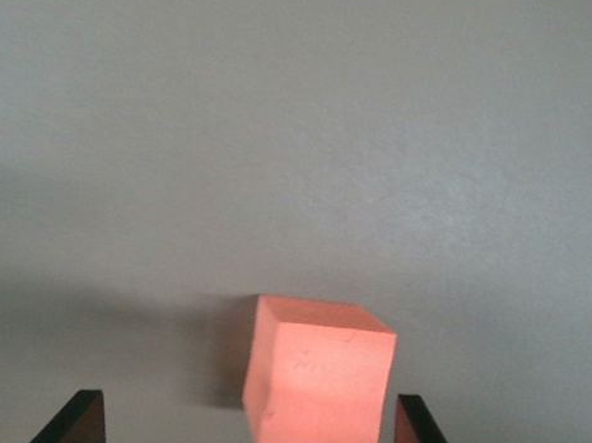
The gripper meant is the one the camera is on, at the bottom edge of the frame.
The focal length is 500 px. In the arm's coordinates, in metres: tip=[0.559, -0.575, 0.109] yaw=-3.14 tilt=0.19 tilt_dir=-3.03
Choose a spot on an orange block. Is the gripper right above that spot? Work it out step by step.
Orange block: pixel (318, 373)
Spot straight below the gripper: (224, 334)
Offset right in the picture ~ 0.038 m
Offset up in the picture ~ -0.005 m
Picture right, in the arm's axes = (cos(yaw), sin(yaw)) = (cos(-3.14), sin(-3.14)) = (-1.000, -0.002)
Picture up, in the arm's axes = (-sin(yaw), cos(yaw)) = (0.002, -1.000)
Move = offset right * picture right + offset up * picture up = 0.038 * (-1.000, -0.002) + (-0.005) * (0.002, -1.000) = (-0.038, 0.005) m
Goal = tip + move = (0.559, -0.575) + (-0.038, 0.005) = (0.521, -0.570) m
Length of the move = sqrt((-0.038)**2 + 0.005**2) = 0.038 m
Lined up (within 0.02 m)? 0.038 >= 0.02, so no
